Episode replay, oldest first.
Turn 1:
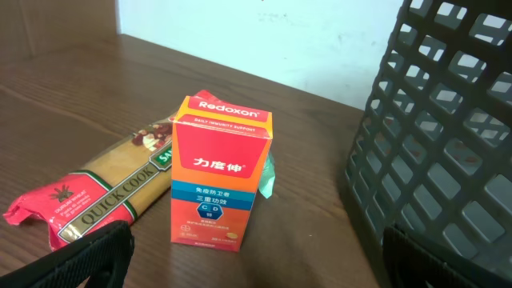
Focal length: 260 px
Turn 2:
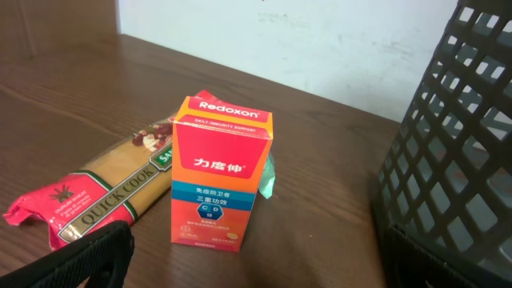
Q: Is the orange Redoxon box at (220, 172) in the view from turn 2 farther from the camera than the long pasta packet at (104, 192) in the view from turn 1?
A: No.
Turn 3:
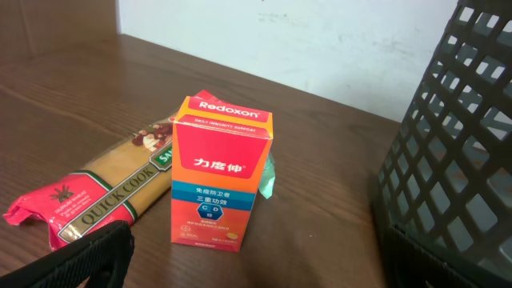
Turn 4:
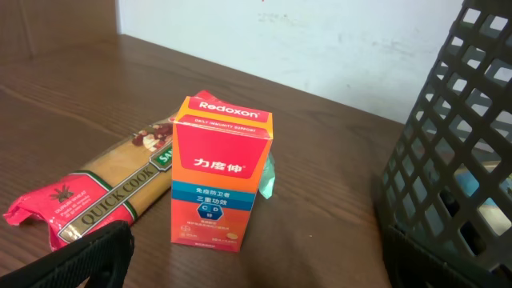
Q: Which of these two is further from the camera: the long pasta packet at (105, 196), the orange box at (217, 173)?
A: long pasta packet
